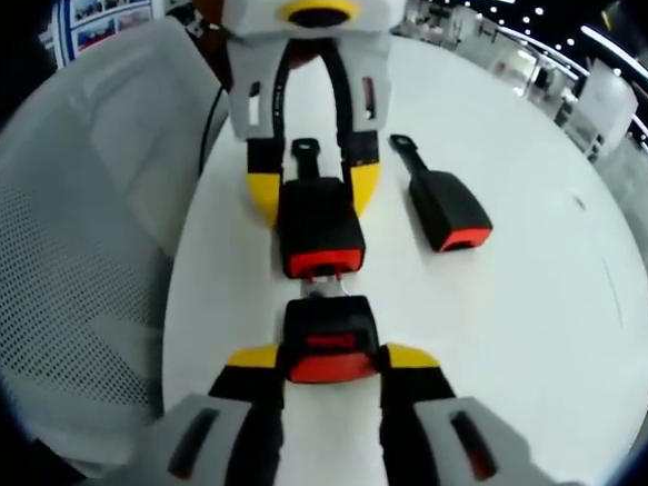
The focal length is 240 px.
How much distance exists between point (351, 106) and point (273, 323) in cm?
13.8

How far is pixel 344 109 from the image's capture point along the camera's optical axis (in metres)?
0.128

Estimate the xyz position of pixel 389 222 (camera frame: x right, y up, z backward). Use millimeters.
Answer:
(52, 16, -182)

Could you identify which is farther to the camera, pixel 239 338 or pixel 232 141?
pixel 232 141

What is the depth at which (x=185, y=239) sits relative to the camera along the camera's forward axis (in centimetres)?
16.7

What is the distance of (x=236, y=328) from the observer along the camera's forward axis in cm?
13.4

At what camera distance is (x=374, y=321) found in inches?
4.68

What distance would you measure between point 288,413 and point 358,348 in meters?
0.059

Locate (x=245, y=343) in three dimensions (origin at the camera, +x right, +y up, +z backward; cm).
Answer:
(-4.8, -6.1, -13.0)

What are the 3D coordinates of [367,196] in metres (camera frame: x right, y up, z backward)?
(0.030, 0.032, -0.158)

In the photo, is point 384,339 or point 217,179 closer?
point 384,339

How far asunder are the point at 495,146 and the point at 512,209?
149 mm

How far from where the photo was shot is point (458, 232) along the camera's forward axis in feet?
0.477

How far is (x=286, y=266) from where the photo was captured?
14.1 cm

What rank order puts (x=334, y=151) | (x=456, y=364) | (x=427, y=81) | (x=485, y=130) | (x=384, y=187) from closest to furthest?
(x=456, y=364) → (x=384, y=187) → (x=334, y=151) → (x=485, y=130) → (x=427, y=81)

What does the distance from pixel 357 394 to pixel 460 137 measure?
339 mm

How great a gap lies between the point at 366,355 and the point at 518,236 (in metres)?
0.207

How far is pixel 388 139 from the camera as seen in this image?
9.77 inches

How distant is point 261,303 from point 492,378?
17.4 cm

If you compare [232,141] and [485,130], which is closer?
[232,141]

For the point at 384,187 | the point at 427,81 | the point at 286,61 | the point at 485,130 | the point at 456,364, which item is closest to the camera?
the point at 286,61

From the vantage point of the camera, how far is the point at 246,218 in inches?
7.05

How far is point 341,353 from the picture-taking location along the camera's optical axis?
0.105 m
